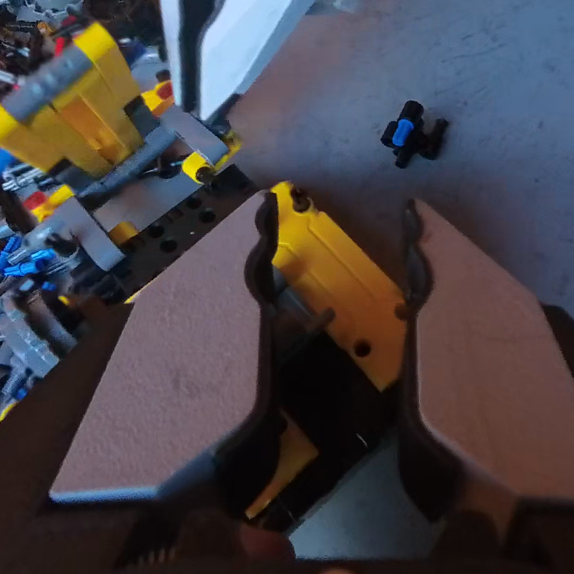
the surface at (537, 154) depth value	18 centimeters
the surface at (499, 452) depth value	7 centimeters
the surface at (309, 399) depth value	14 centimeters
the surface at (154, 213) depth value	21 centimeters
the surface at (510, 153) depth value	18 centimeters
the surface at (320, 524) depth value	16 centimeters
